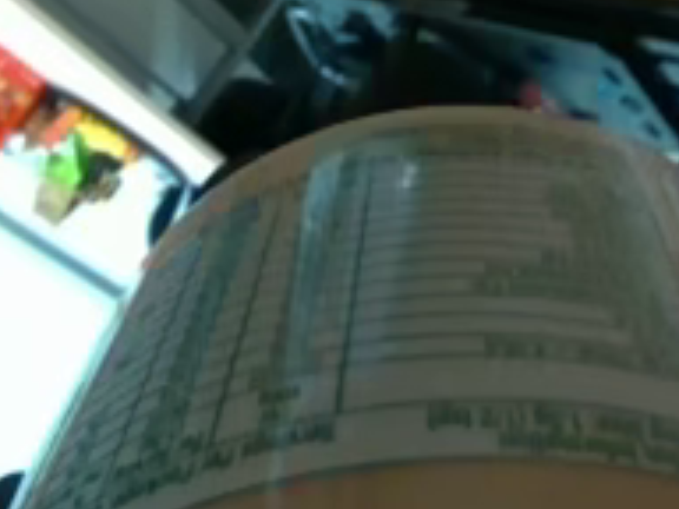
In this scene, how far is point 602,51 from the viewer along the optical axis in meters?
0.393

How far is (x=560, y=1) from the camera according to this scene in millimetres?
414

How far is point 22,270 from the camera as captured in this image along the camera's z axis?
8.981 feet

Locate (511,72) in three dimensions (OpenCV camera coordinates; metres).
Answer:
(0.069, -0.073, 0.453)

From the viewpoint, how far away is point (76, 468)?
78mm

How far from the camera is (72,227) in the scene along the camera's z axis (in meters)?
2.675

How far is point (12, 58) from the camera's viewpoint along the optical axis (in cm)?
248.9

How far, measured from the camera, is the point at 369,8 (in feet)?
1.614

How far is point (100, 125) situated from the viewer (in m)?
2.552

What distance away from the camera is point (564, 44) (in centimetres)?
40.5

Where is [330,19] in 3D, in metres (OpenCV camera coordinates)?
(-0.003, -0.110, 0.530)

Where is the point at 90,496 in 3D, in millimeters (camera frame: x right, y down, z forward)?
(-15, 14, 74)
